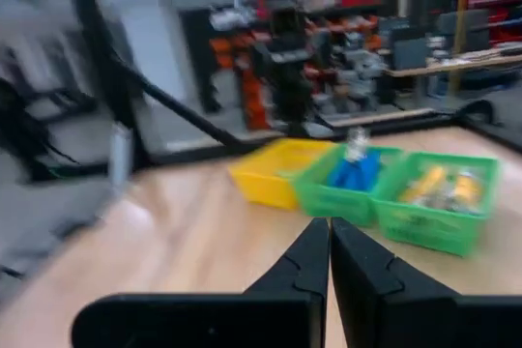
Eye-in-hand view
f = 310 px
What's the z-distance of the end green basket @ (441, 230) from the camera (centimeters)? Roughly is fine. 31cm
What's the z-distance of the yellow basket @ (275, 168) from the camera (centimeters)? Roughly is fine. 56cm
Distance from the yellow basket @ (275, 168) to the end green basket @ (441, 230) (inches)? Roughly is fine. 13in
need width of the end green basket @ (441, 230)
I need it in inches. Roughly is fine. 5in
